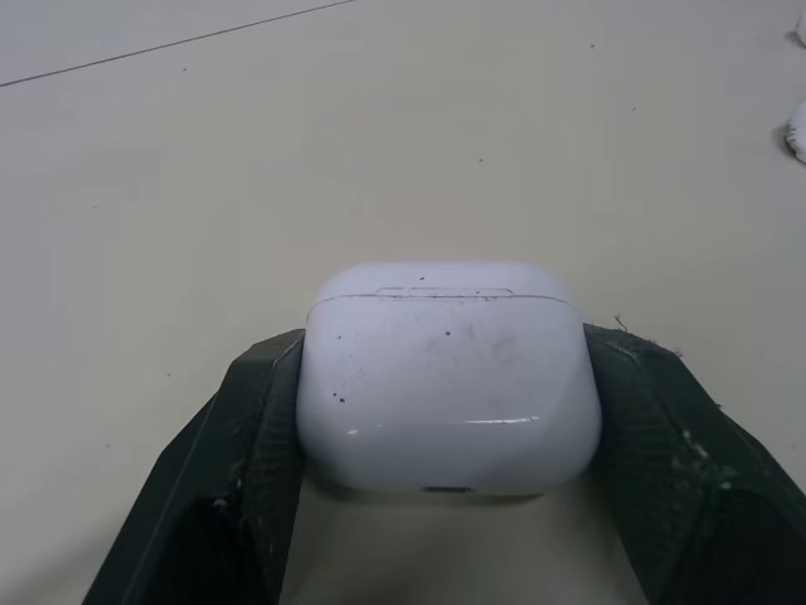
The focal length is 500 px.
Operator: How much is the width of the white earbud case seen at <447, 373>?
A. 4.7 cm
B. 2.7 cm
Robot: A
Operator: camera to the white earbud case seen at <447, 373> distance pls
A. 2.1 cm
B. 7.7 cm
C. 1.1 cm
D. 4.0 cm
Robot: B
